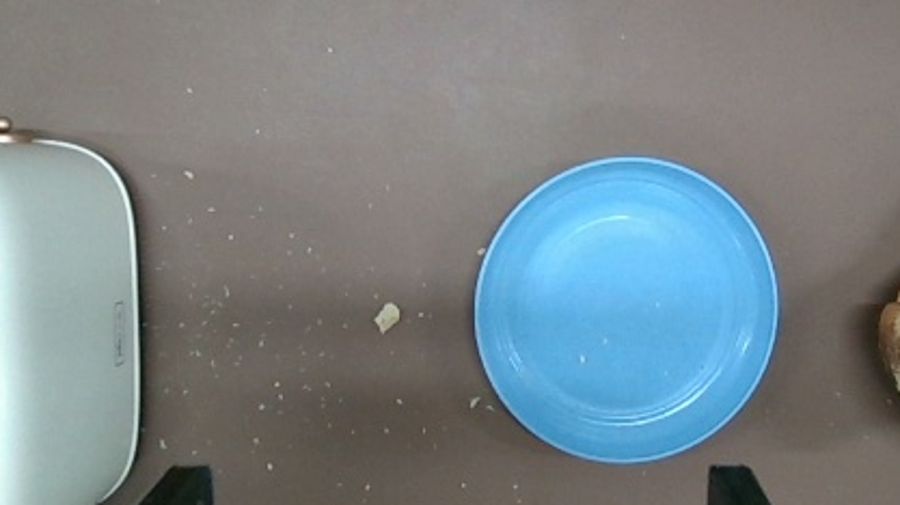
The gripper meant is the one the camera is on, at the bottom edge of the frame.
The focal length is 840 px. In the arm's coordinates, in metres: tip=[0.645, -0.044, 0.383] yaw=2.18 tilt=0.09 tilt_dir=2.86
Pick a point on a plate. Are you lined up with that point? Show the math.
Plate: at (626, 288)
Spot straight below the gripper: (463, 241)
Offset right in the image ≈ 0.106 m
Offset up in the image ≈ -0.033 m
Image right, in the arm's axes = (cos(yaw), sin(yaw)) = (cos(2.18), sin(2.18)) = (-0.572, 0.820)
Image up, in the arm's axes = (-sin(yaw), cos(yaw)) = (-0.820, -0.572)
Move = offset right × image right + offset up × image up = 0.106 × (-0.572, 0.820) + (-0.033) × (-0.820, -0.572) = (-0.034, 0.106) m
Target = tip + move = (0.645, -0.044) + (-0.034, 0.106) = (0.611, 0.062) m
Distance to move = √((-0.034)² + 0.106²) = 0.111 m
Lined up (within 0.02 m)? 0.111 ≥ 0.02, so no
